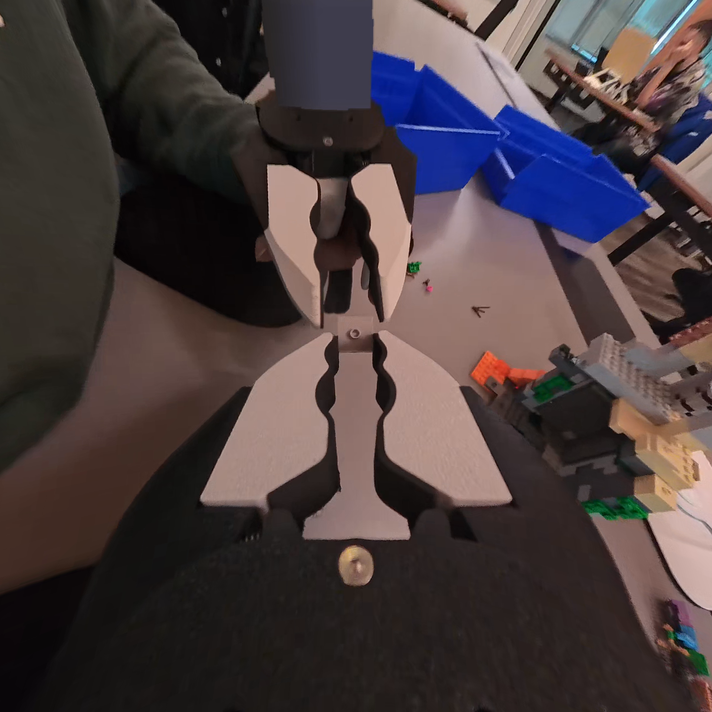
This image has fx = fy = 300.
[request] Give the 3D distance separating pixel (627,462) and the small grey brick at (355,339). No need to be exact.
[reply] 9 inches
[request] farther from camera: pixel (462,520) than pixel (302,276)? Return a boolean.
[reply] false
[request] For this image, determine the depth of the small grey brick at (355,339). No need to be exact.
[reply] 5 inches
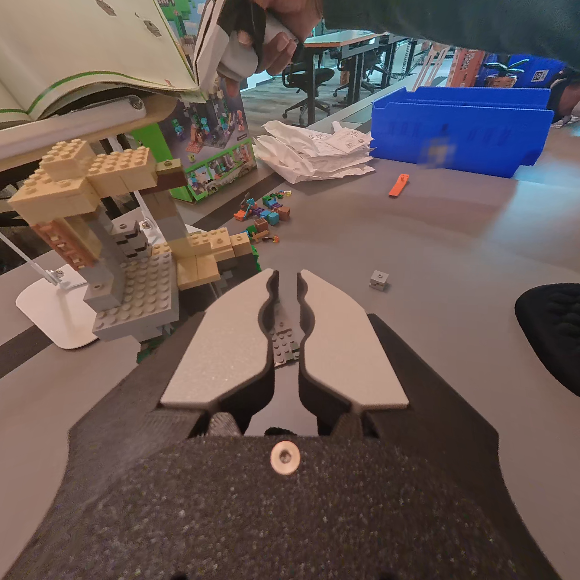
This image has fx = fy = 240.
[request] Give the 3D distance separating the green-edged set box at (213,150) and the table at (408,251). No need to be exact.
[reply] 15 inches
[request] farther from camera: the green-edged set box at (213,150) than pixel (571,95)? Return a boolean.
[reply] false
[request] For this image, determine the depth of the table at (408,251). No need to be exact.
[reply] 13 inches
